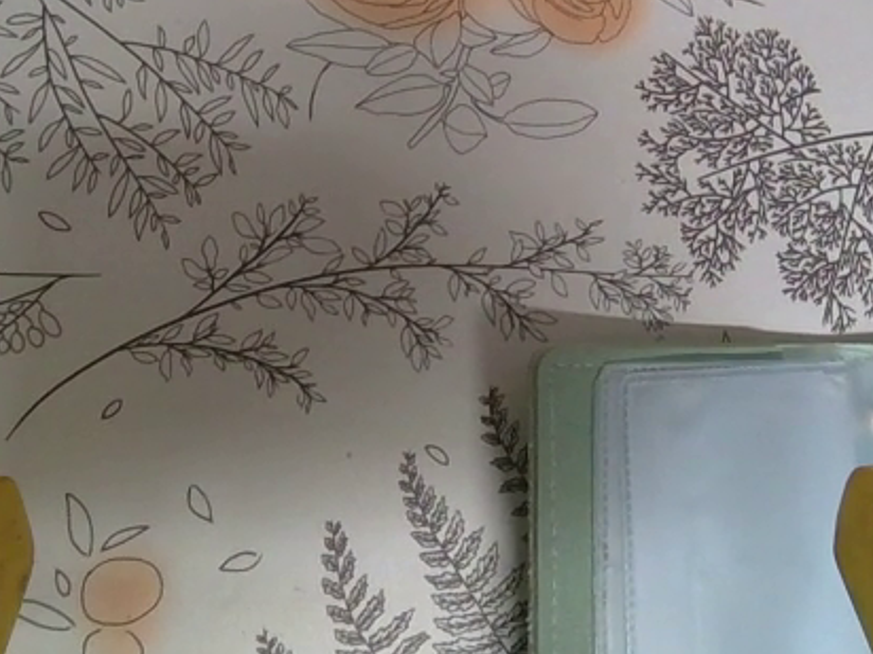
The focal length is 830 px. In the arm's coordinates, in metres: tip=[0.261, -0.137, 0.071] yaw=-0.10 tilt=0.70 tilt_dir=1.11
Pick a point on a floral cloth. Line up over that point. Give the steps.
Floral cloth: pixel (162, 17)
Spot straight below the gripper: (343, 457)
Offset right in the picture ≈ -0.034 m
Offset up in the picture ≈ 0.081 m
Picture right, in the arm's axes = (cos(yaw), sin(yaw)) = (cos(-0.10), sin(-0.10)) = (0.995, -0.100)
Picture up, in the arm's axes = (-sin(yaw), cos(yaw)) = (0.100, 0.995)
Move = offset right · picture right + offset up · picture up = -0.034 · (0.995, -0.100) + 0.081 · (0.100, 0.995) = (-0.026, 0.084) m
Goal = tip + move = (0.261, -0.137) + (-0.026, 0.084) = (0.235, -0.053) m
Length of the move = √((-0.026)² + 0.084²) = 0.088 m
Already lined up (within 0.02 m)? 0.088 ≥ 0.02, so no
